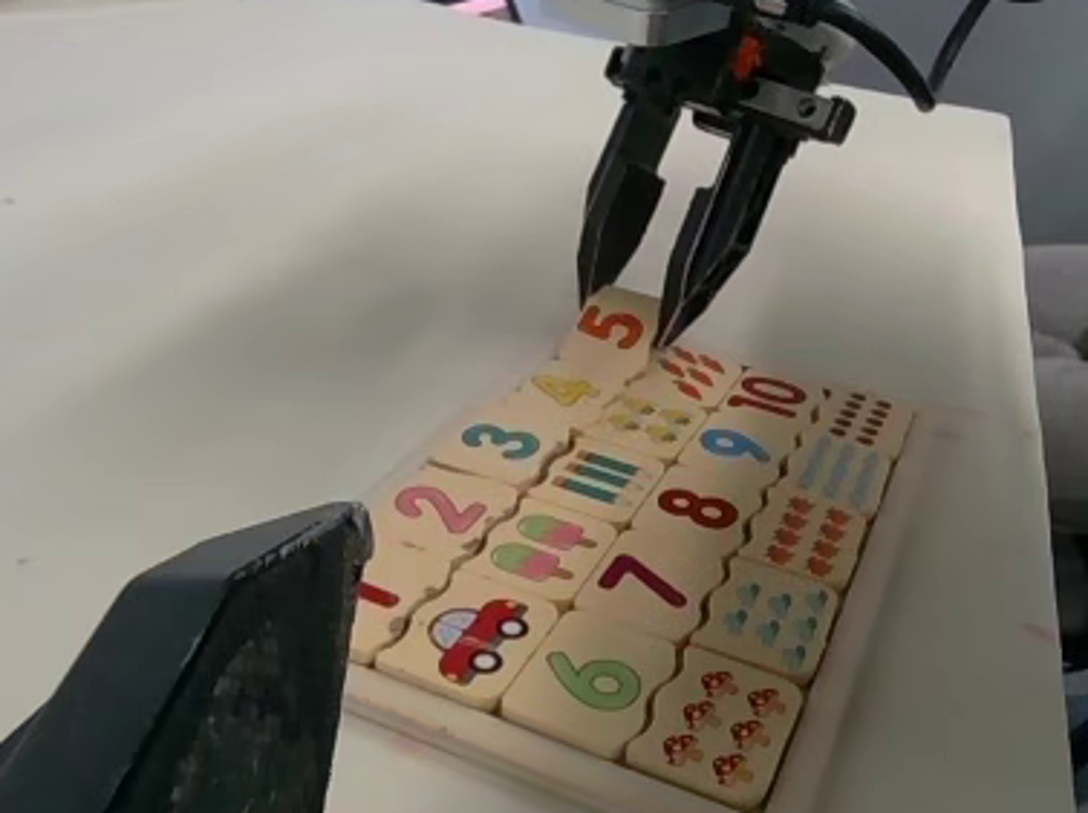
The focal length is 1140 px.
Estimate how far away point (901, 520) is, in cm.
31.5
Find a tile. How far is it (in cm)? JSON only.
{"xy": [593, 678], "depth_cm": 24.0}
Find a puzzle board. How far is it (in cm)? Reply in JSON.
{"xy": [630, 569], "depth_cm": 27.4}
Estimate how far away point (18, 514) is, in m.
0.26
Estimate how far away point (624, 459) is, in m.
0.32
